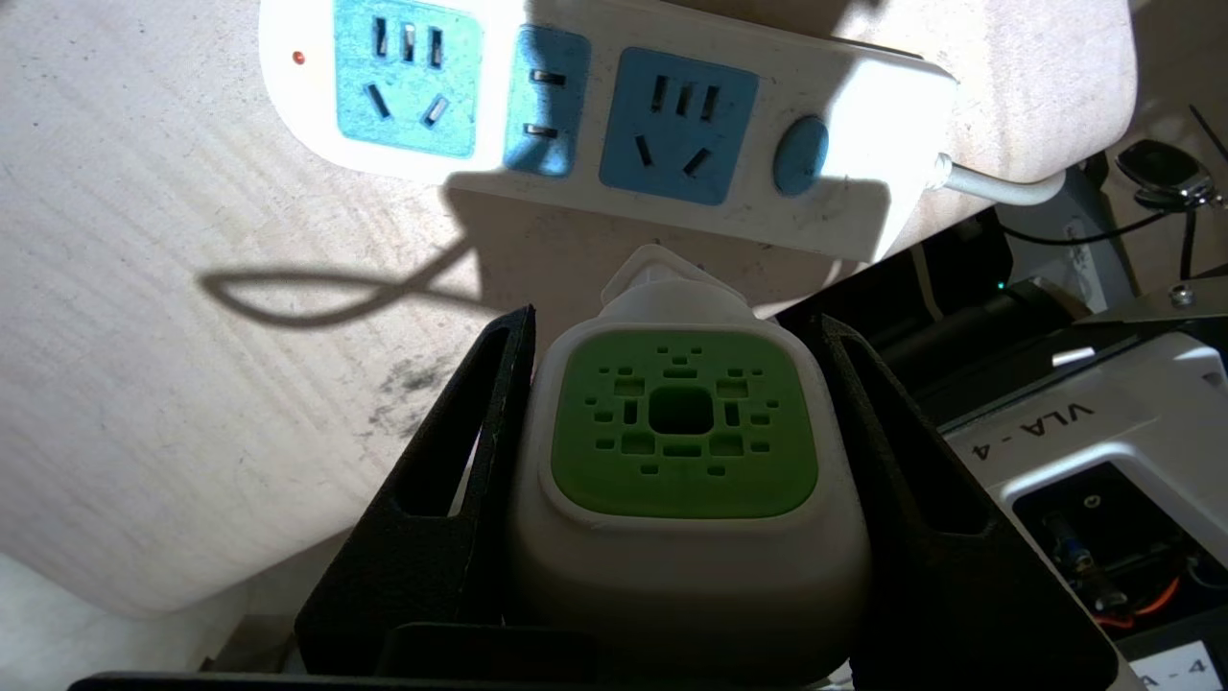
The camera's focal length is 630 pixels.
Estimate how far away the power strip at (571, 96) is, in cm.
16.4
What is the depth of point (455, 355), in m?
0.23
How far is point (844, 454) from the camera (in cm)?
8.5
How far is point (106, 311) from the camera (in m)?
0.22
